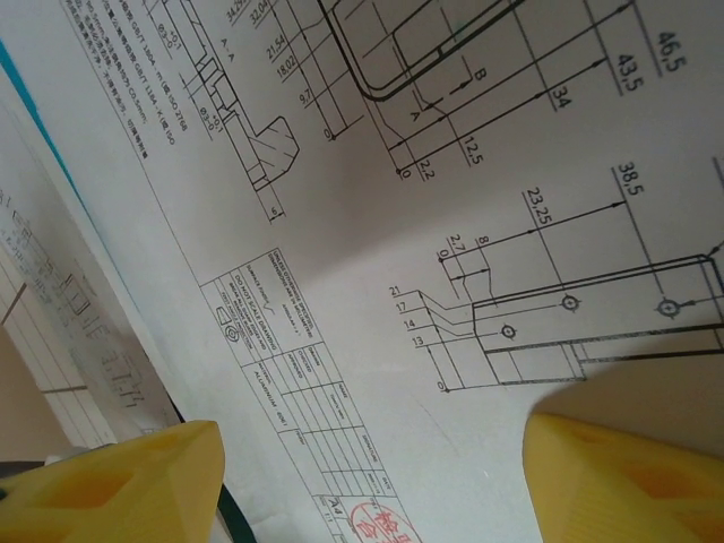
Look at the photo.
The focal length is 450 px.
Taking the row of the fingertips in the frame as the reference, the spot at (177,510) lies below it.
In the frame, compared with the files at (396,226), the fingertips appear lower.
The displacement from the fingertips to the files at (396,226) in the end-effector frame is 0.5 cm to the right, 3.9 cm up and 2.2 cm forward.
